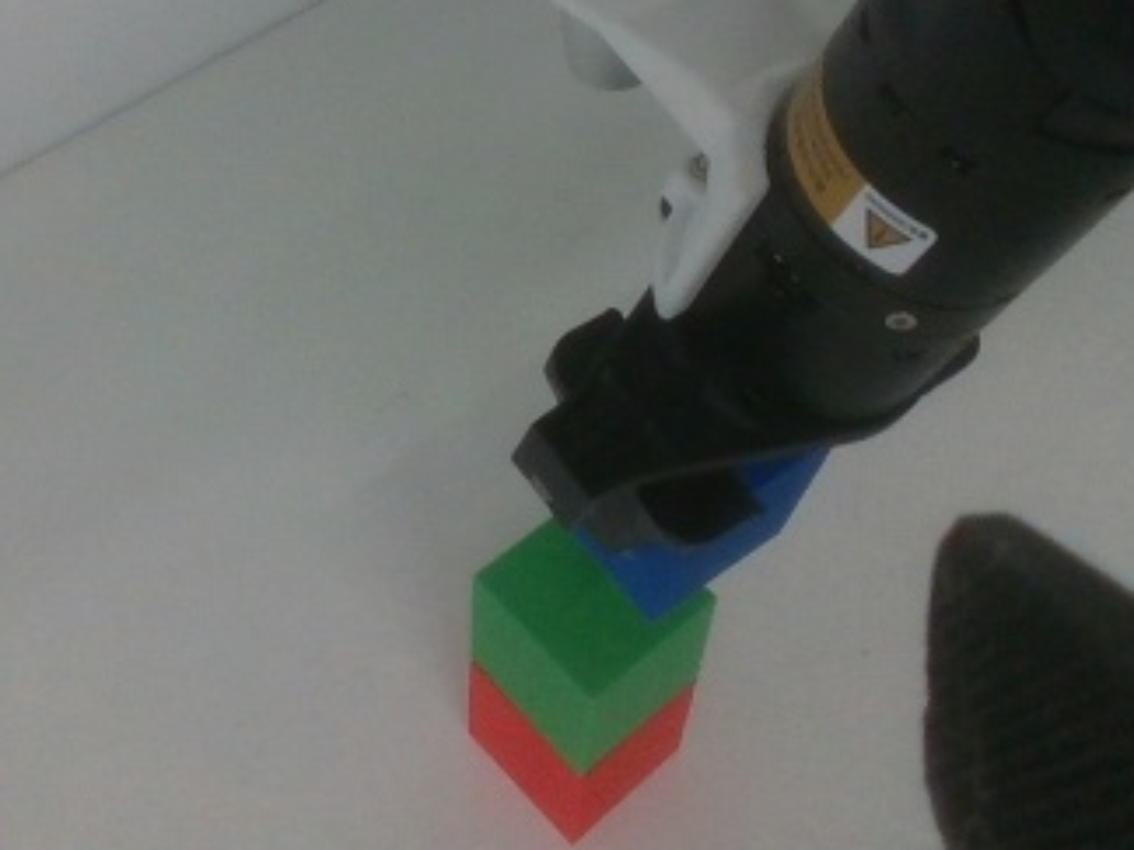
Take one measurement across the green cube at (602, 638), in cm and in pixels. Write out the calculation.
Real size ≈ 6.4 cm
Opposite edges: (519, 546), (662, 704)
Size in the image = sqrt((662 - 519)^2 + (704 - 546)^2) = 213 px
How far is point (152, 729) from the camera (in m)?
0.54
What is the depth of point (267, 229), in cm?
70.2
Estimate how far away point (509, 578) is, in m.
0.44
